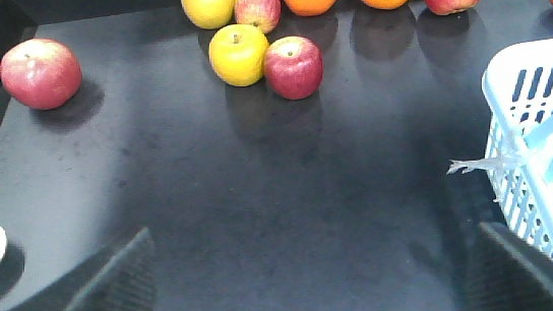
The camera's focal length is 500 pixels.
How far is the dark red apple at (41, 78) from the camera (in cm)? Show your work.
True span ~ 8.8 cm
Endpoints: (41, 39), (41, 109)
Span in pixels = 109 - 39 = 70 px
Distance = focal length * true span / span in pixels = 500 * 8.8 / 70 = 62.9 cm
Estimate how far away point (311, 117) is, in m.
0.63
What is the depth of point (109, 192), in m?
0.58
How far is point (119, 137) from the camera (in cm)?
63.6
